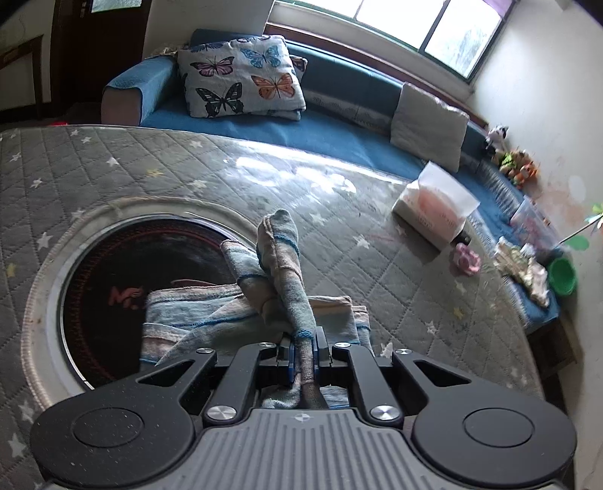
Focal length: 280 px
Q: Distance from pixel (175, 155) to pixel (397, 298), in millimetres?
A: Around 398 mm.
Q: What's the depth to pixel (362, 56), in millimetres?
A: It's about 1615 mm away.
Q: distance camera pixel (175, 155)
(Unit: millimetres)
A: About 391 mm from the camera.
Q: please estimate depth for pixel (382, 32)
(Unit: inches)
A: Looks like 69.7 in.
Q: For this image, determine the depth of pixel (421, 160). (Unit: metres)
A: The camera is 1.659 m from pixel (421, 160).
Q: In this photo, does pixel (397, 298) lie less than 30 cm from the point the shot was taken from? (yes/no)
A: no
